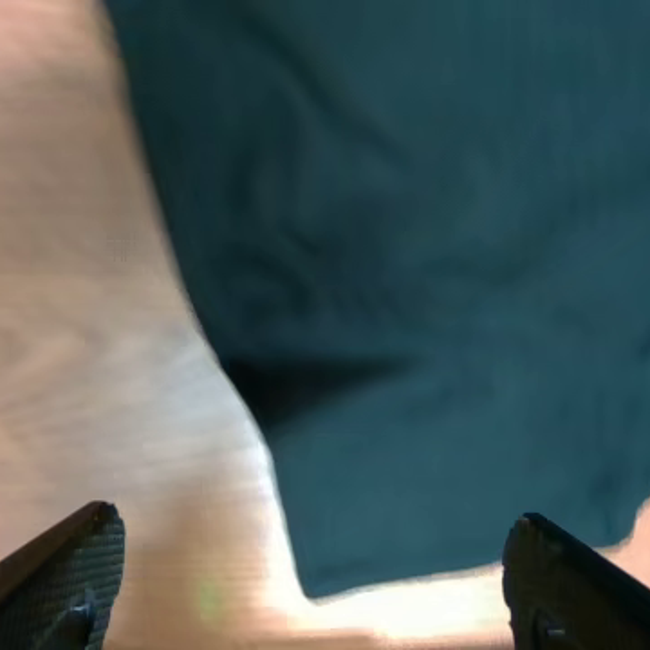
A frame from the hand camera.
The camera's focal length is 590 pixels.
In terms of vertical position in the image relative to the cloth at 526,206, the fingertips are further down.
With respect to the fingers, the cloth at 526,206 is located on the right.
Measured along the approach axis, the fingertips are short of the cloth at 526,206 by 13.4 cm.
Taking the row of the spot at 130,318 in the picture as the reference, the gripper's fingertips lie below it.
